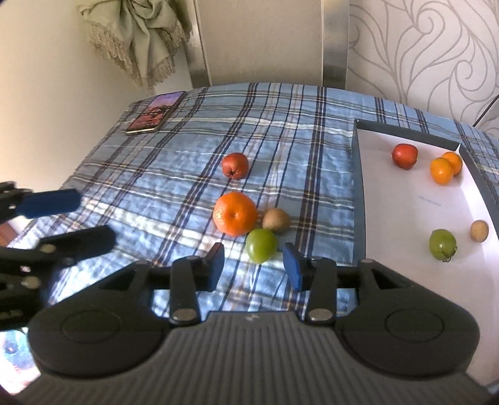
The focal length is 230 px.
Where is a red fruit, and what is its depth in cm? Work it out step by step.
Position in the image: (234, 163)
Edges: (222, 169), (248, 163)
Size in pixels = √((248 − 222)² + (169 − 163)²) = 27 px
True size ≈ 3.0 cm
Depth = focal length × true size ÷ size in pixels = 230 × 3.0 ÷ 27 = 25.6 cm
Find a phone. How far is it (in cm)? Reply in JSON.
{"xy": [151, 118], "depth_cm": 40.3}
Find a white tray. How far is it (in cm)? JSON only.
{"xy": [406, 204], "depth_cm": 21.2}
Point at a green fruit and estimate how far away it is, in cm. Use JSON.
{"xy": [442, 241], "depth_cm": 15.0}
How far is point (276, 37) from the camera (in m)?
0.421
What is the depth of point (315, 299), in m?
0.064
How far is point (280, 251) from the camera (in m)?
0.197
